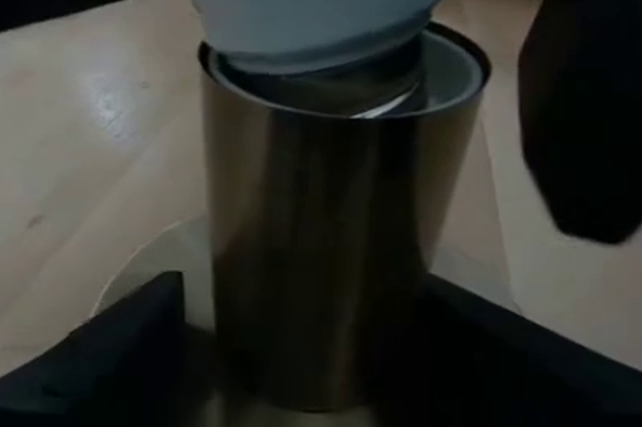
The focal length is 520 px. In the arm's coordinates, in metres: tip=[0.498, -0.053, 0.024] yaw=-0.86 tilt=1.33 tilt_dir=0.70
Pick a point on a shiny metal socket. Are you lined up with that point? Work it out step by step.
Shiny metal socket: at (340, 218)
Spot straight below the gripper: (286, 366)
Gap right in the picture ≈ 0.001 m
Gap up in the picture ≈ -0.020 m, after correcting for the viewing angle (in raw pixels, the point is above the landing spot)
Picture right, in the arm's axes = (cos(yaw), sin(yaw)) = (cos(-0.86), sin(-0.86)) = (0.652, -0.758)
Picture up, in the arm's axes = (-sin(yaw), cos(yaw)) = (0.758, 0.652)
Move = gap right × picture right + gap up × picture up = 0.001 × (0.652, -0.758) + (-0.020) × (0.758, 0.652) = (-0.015, -0.014) m
New position = tip + move = (0.498, -0.053) + (-0.015, -0.014) = (0.483, -0.067) m
Length of the move = √((-0.015)² + (-0.014)²) = 0.021 m
Lined up (within 0.02 m)? 0.021 ≥ 0.02, so no
